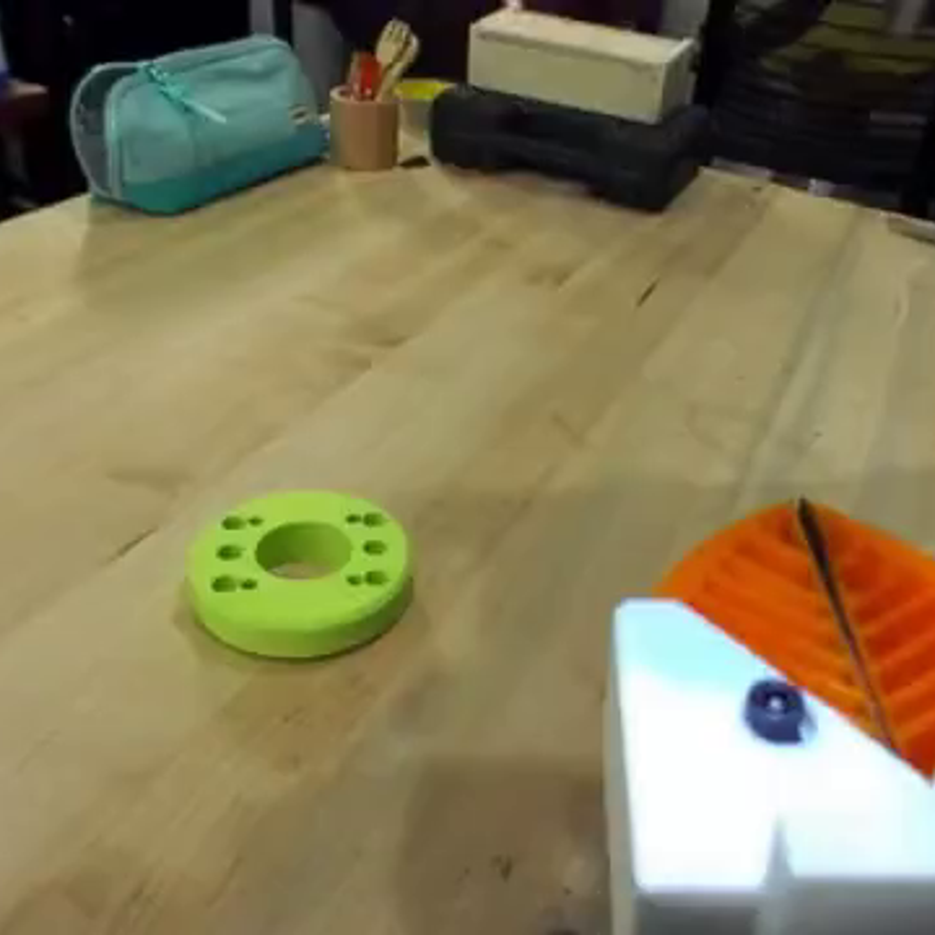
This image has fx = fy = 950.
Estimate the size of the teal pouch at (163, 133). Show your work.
True span ≈ 20.8 cm
Opposite edges: (77, 151), (317, 103)
Apparent span = √((317 - 77)² + (151 - 103)²) = 245 px
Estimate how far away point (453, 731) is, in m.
0.349
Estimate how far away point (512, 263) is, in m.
0.714
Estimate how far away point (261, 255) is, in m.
0.672
